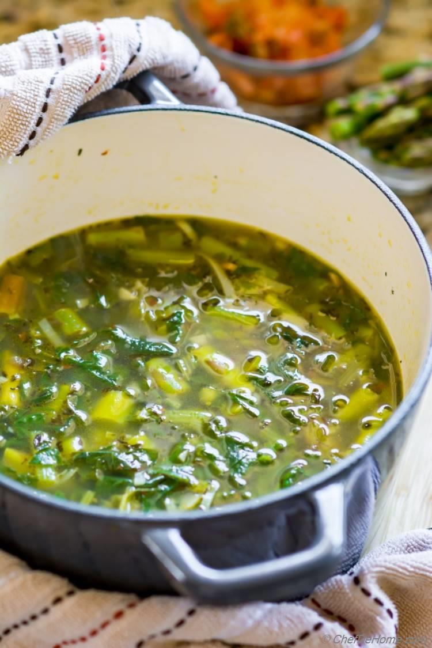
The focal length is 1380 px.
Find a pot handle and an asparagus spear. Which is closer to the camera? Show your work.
Pot handle: pixel (264, 572), depth ≈ 68.0 cm
Asparagus spear: pixel (390, 125), depth ≈ 120.6 cm
Compare the depths: 68.0 < 120.6
Closer: pot handle
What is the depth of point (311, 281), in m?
0.95
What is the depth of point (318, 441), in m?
0.84
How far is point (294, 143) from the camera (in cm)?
91.3
